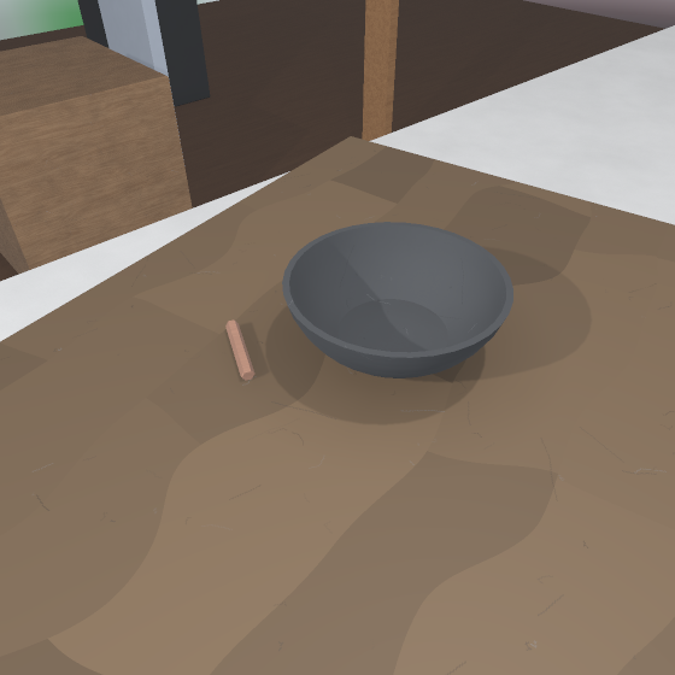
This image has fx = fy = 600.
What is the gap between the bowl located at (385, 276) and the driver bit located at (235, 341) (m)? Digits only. 0.028
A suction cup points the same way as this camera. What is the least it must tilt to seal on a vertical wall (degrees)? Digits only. 41
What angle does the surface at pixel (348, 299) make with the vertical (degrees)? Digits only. 54
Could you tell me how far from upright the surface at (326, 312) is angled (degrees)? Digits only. 47
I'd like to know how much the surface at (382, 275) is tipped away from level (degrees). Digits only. 47
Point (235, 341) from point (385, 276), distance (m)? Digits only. 0.082
